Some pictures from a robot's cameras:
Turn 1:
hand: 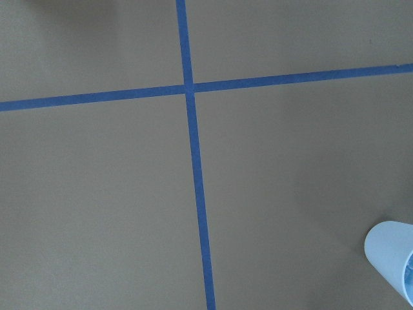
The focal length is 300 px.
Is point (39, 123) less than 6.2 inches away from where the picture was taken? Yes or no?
no
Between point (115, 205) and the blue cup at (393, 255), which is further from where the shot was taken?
Looks like point (115, 205).
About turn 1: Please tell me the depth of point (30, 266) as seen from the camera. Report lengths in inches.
It's 13.2 inches away.
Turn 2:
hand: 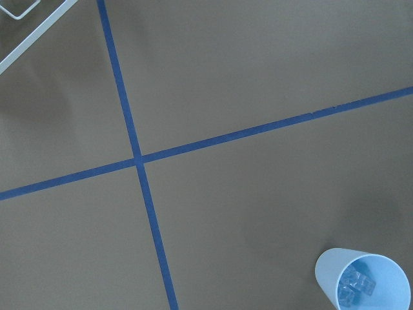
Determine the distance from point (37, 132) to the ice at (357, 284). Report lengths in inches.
~16.9 inches
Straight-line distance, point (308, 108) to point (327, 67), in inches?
About 2.5 inches apart.
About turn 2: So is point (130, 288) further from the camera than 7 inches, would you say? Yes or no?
yes
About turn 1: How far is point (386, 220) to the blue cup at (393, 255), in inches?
Approximately 2.9 inches.
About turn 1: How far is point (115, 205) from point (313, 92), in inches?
About 9.9 inches.
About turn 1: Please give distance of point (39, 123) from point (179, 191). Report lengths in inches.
Close to 6.6 inches.
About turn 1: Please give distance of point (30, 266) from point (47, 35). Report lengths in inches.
Best guess: 10.1 inches.
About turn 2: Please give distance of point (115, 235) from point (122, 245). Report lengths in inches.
roughly 0.6 inches
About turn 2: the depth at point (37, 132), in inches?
About 15.1 inches.
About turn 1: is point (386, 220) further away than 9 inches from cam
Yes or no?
yes
